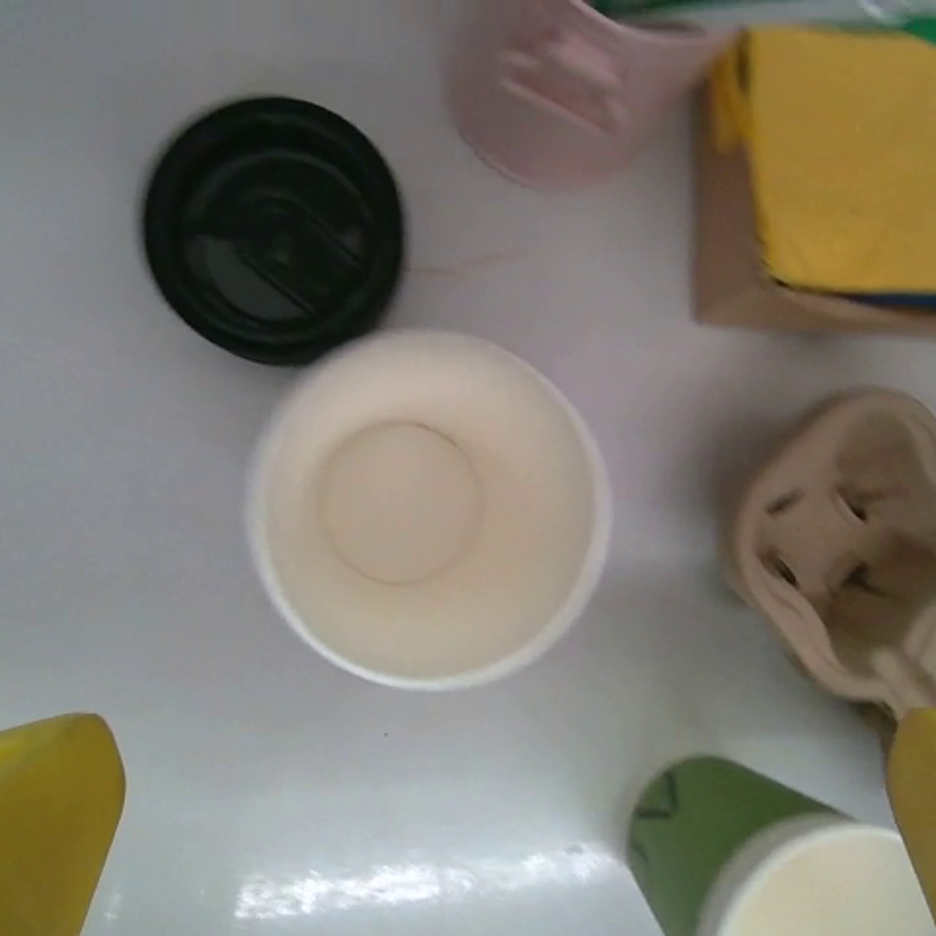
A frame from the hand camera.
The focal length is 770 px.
In the camera image, which way does the gripper travel when it goes straight from the pink cup over to the lid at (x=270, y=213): right or left? -> Left.
If the camera turned toward the lid and badly overshot, from which edge of the view would the lid leave, right or left? -> Right.
